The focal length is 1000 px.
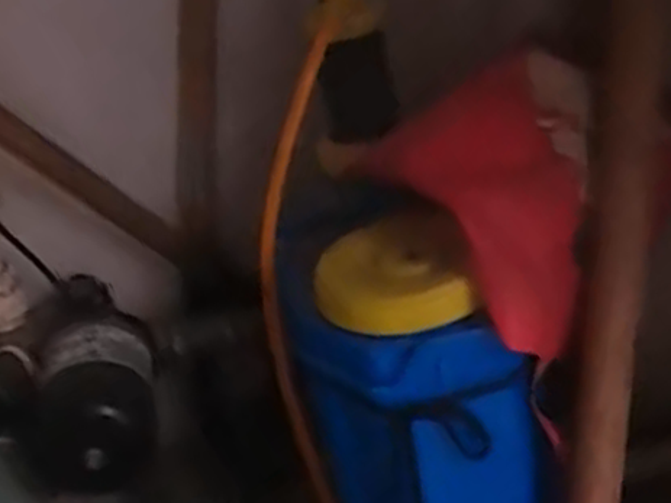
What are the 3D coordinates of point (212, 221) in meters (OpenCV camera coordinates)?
(-0.129, -0.032, 1.064)

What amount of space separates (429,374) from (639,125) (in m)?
0.206

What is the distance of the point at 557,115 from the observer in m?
0.638

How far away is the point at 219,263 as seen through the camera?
105.9 centimetres

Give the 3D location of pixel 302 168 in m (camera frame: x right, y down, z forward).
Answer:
(-0.025, -0.064, 0.771)

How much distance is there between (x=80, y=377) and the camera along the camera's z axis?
90.4cm

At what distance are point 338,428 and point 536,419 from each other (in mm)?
148

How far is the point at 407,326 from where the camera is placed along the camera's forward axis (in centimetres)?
61.4

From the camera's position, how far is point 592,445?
0.640 metres

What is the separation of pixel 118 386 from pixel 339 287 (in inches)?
13.71

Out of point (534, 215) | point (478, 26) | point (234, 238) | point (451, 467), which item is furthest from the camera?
point (234, 238)

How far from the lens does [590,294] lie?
0.634 m

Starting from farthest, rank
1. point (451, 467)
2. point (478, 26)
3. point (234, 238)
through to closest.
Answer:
1. point (234, 238)
2. point (478, 26)
3. point (451, 467)

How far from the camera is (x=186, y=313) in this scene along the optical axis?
1.066 meters

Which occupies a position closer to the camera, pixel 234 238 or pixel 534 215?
pixel 534 215

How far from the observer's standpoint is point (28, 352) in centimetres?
97.8

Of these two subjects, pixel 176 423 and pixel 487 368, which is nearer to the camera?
pixel 487 368

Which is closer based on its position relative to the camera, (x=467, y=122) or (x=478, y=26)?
(x=467, y=122)

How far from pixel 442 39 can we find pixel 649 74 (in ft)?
1.038

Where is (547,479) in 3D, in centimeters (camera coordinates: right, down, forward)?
(14.2, 15.3, 67.0)

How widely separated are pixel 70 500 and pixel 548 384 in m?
0.494

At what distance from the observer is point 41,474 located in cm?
91.3
